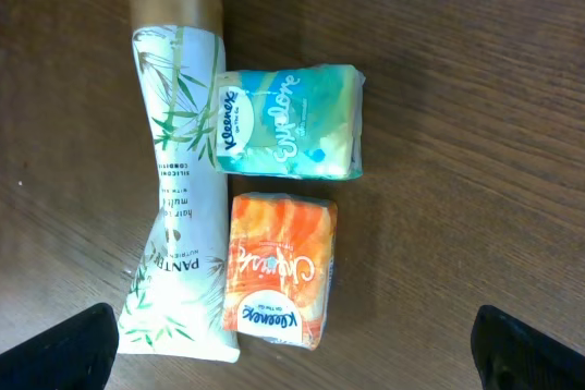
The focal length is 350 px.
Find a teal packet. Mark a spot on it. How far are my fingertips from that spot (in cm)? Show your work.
Where the fingertips would meet: at (290, 324), depth ≈ 9.5 cm
Teal packet: at (288, 120), depth ≈ 16.8 cm
Ahead = object depth − fingertip depth = 16.8 − 9.5 = 7.3 cm
Right of the fingertips ≈ -0.1 cm
Down from the fingertips ≈ -7.0 cm
Distance = √(ahead² + right² + down²) = √(7.3² + (-0.1)² + (-7.0)²) = 10.1 cm
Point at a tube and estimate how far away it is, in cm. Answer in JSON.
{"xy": [169, 325], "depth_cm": 19.1}
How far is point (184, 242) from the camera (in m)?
0.18
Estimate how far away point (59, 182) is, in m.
0.26
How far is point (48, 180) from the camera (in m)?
0.27
